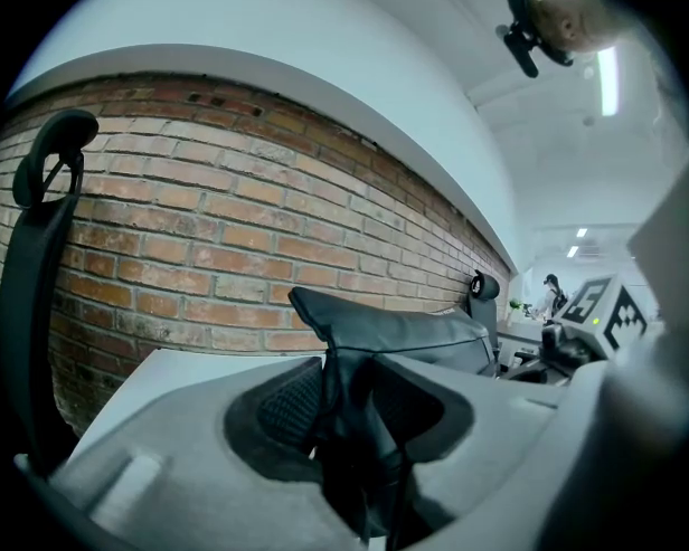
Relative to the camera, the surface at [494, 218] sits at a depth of 84.8 cm.
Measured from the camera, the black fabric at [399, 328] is 12.6 cm away.
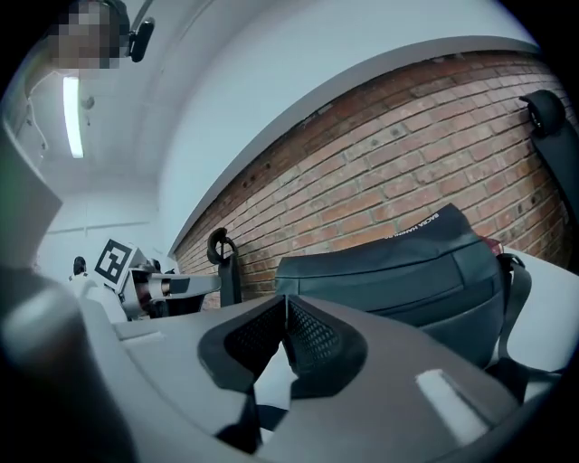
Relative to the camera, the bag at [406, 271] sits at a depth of 11.5 cm.
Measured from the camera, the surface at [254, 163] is 69.0 cm away.
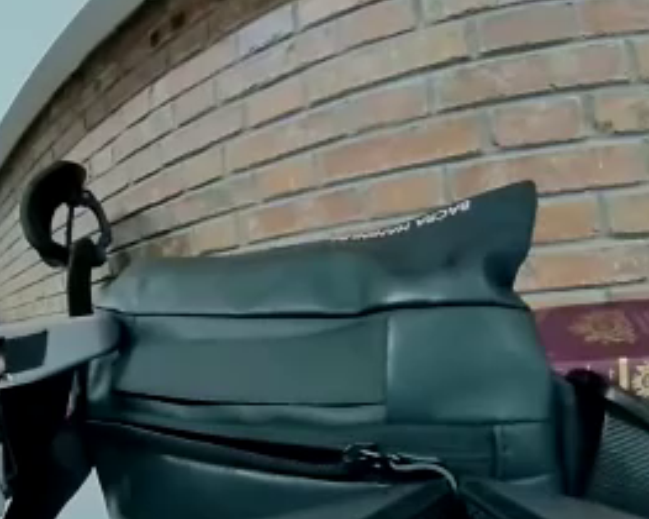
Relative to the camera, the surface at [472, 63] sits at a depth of 39.9 cm.
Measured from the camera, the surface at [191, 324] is 19.8 cm away.
